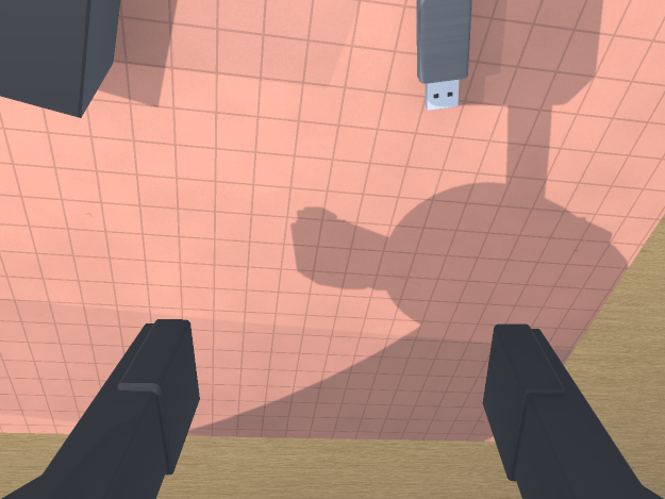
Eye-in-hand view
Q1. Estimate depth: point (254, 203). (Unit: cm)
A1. about 24.5 cm

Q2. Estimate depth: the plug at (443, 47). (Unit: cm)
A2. about 19.6 cm

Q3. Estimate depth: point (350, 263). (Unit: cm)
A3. about 27.2 cm

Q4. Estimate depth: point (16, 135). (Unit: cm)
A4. about 21.7 cm

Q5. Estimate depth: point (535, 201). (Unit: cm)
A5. about 25.4 cm

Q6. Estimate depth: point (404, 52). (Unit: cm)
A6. about 20.5 cm

